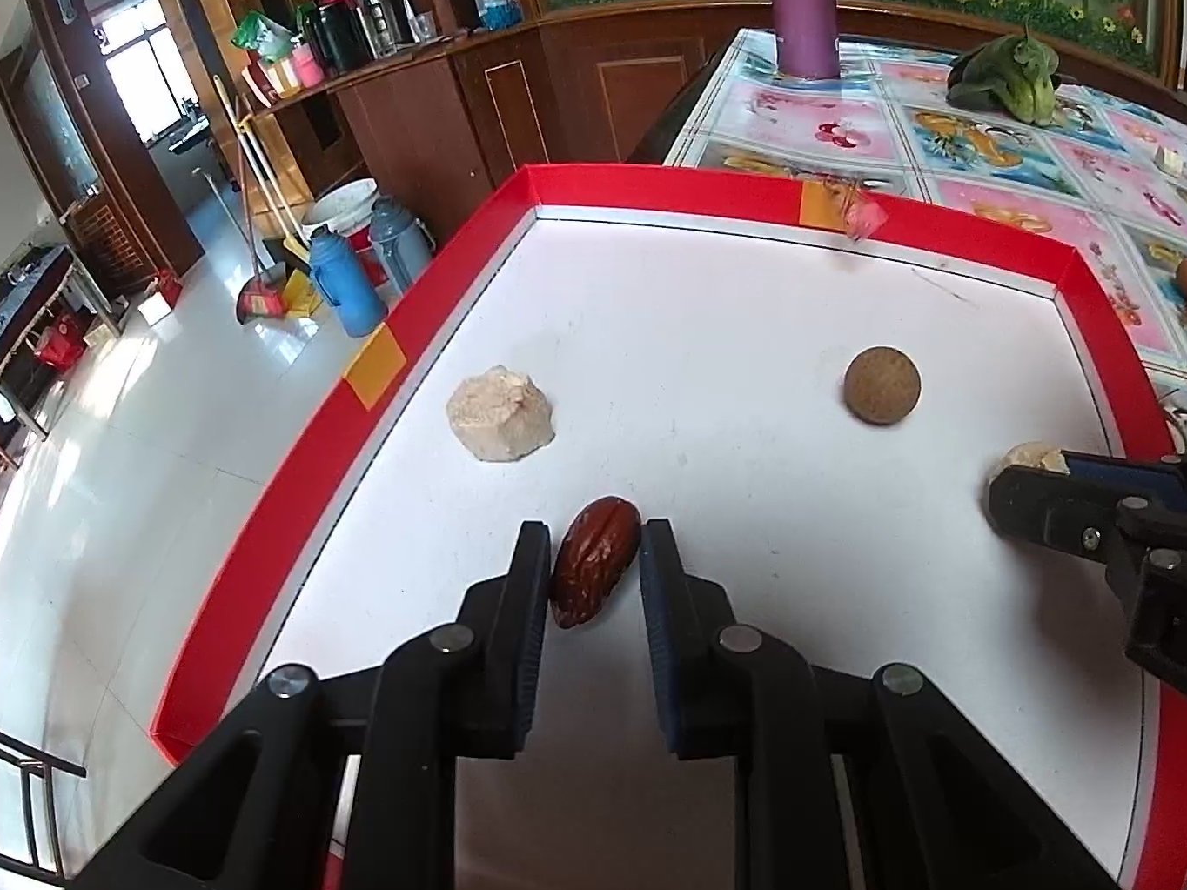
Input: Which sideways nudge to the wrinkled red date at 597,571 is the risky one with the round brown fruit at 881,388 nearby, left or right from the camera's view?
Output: right
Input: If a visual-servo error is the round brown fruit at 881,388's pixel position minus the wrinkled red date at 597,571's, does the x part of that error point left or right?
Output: right
